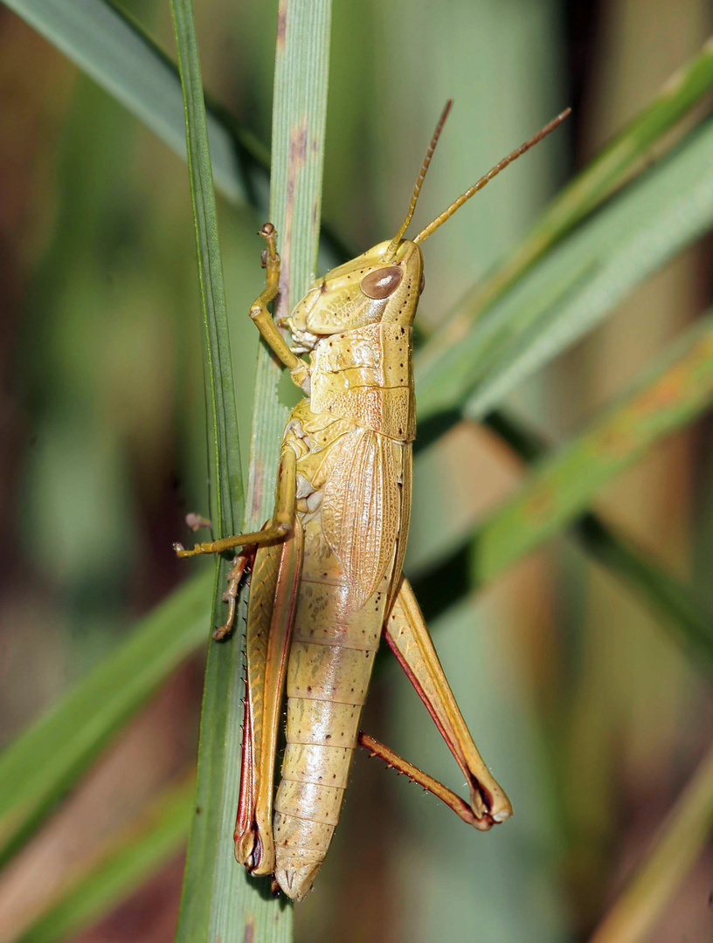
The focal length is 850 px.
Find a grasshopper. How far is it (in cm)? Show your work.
Position in the image: (339, 559)
Edge pixels: (299, 898), (446, 106)
Size in pixels = sqrt((446 - 299)^2 + (898 - 106)^2) = 806 px
True size: about 2.9 cm
Distance from the camera = focal length * true size / size in pixels = 850 * 2.9 / 806 = 3.1 cm
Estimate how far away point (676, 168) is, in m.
0.028
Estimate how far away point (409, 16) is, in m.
0.040
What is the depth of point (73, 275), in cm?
4.0
